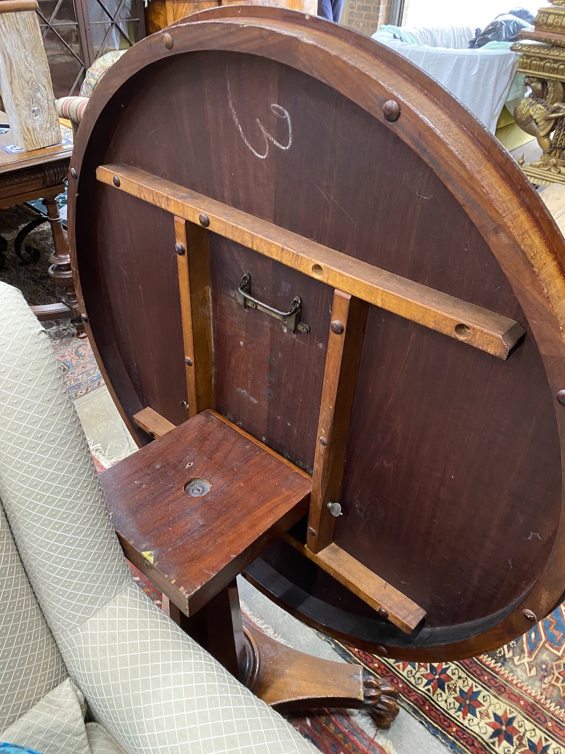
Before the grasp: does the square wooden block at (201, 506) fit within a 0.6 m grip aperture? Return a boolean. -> True
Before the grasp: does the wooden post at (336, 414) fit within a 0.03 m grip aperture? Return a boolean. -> False
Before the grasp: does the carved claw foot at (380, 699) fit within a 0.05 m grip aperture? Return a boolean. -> False
